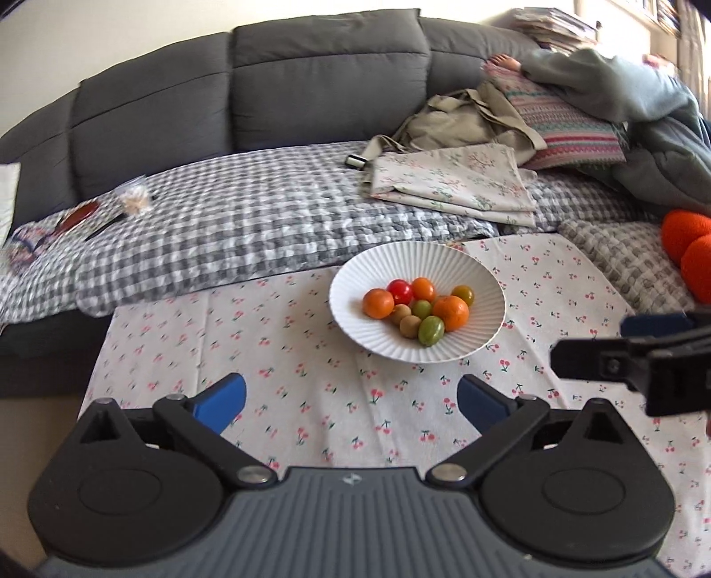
Given 90 cm, is the beige bag at pixel (457, 120) nearer the camera than that? Write 1 for yes and 0 for no. 1
Let me know the depth of the cherry-print tablecloth at pixel (311, 391). In cm, please. Roughly 34.2 cm from the viewpoint.
what is distance of the red tomato at pixel (400, 291) to the camera
In cm, please. Close to 40.1 cm.
Looking at this photo, what's the depth of pixel (407, 399) (cm)? Roughly 32.8 cm.
